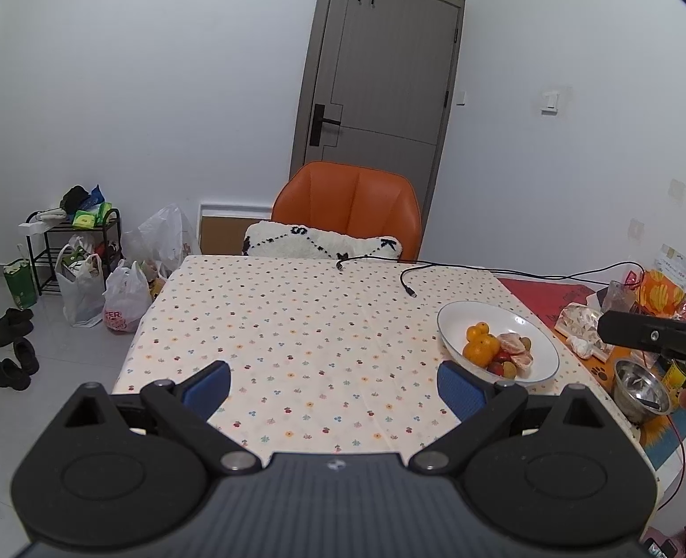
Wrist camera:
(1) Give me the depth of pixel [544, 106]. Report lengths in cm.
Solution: roughly 103.7 centimeters
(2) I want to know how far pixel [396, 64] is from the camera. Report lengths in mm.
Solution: roughly 1558 millimeters
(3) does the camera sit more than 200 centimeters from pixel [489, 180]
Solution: no
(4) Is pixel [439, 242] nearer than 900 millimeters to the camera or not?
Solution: no
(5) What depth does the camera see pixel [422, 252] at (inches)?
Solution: roughly 81.7 inches
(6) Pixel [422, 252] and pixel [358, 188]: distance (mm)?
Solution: roughly 1119 millimeters
